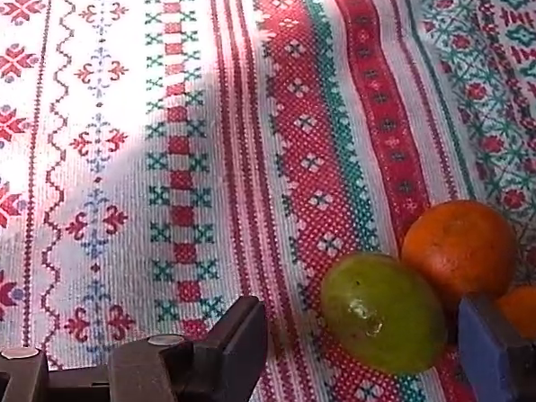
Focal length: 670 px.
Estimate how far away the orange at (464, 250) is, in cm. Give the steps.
Physical size: about 3.1 cm
Opposite edges: (427, 210), (505, 293)
Size in pixels = sqrt((505 - 427)^2 + (293 - 210)^2) = 114 px
Depth = focal length * physical size / size in pixels = 670 * 3.1 / 114 = 18.2 cm
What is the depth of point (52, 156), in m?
0.186
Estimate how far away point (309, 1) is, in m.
0.248
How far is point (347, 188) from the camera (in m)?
0.203
